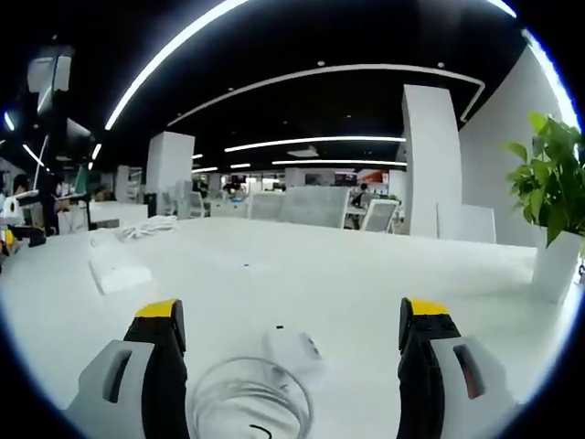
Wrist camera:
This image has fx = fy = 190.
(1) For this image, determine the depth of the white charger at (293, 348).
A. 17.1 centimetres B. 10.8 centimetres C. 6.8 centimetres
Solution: B
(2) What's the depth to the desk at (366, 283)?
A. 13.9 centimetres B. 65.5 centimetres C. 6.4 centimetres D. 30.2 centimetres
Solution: D
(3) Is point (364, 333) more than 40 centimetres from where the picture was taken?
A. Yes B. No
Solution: B
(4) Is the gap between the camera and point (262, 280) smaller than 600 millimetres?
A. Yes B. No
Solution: A
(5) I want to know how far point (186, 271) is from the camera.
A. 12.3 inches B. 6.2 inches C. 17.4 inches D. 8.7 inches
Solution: A
